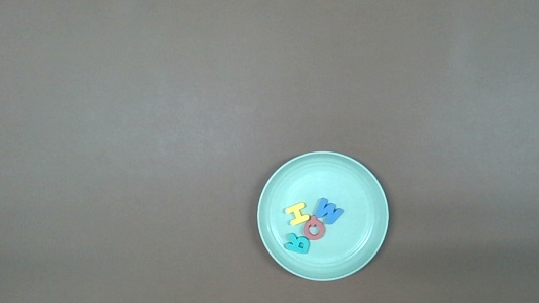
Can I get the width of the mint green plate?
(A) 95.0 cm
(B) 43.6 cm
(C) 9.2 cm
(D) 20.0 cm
(D) 20.0 cm
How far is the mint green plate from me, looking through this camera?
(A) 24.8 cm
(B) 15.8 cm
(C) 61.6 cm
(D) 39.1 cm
(C) 61.6 cm
